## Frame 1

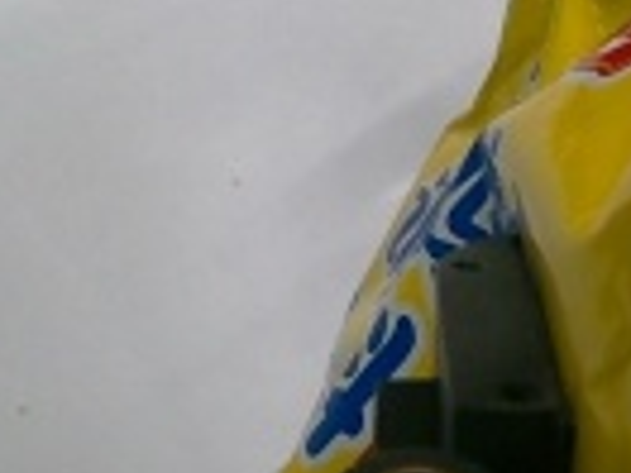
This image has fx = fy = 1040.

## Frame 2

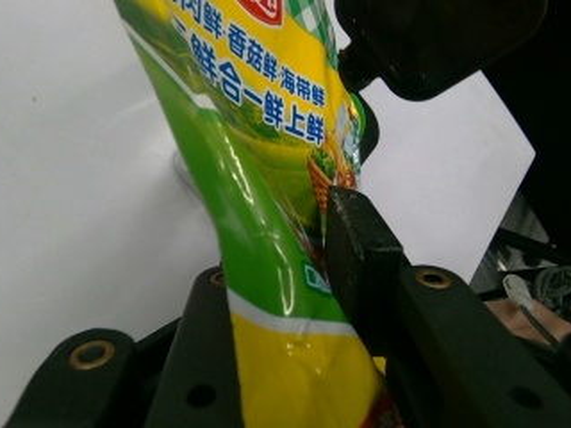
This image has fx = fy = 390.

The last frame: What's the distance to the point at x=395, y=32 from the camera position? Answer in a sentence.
Measured from the camera, the point at x=395, y=32 is 18.8 cm away.
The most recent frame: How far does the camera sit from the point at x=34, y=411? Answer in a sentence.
The range from the camera to the point at x=34, y=411 is 4.8 cm.
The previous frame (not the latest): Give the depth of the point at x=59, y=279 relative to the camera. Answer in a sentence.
The distance between the camera and the point at x=59, y=279 comes out to 28.6 cm.
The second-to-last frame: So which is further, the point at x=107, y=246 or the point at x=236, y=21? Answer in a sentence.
Comparing the point at x=107, y=246 with the point at x=236, y=21, the object at greater depth is the point at x=236, y=21.
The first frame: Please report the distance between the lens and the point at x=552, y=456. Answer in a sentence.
Along the camera's viewing axis, the point at x=552, y=456 is 7.9 cm out.
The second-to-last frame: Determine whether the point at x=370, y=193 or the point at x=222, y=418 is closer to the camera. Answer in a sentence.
In the depth comparison of the point at x=370, y=193 and the point at x=222, y=418, the closer one is the point at x=222, y=418.
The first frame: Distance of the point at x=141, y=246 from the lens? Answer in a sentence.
The distance between the camera and the point at x=141, y=246 comes out to 29.9 cm.
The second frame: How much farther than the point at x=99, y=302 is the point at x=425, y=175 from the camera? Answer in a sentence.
The point at x=425, y=175 sits deeper in the scene than the point at x=99, y=302, by 15.2 cm.
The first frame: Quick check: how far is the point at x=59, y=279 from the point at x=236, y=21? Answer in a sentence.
The estimated distance from the point at x=236, y=21 to the point at x=59, y=279 is 11.8 cm.
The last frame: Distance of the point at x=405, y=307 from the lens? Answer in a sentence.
The distance between the lens and the point at x=405, y=307 is 7.2 cm.
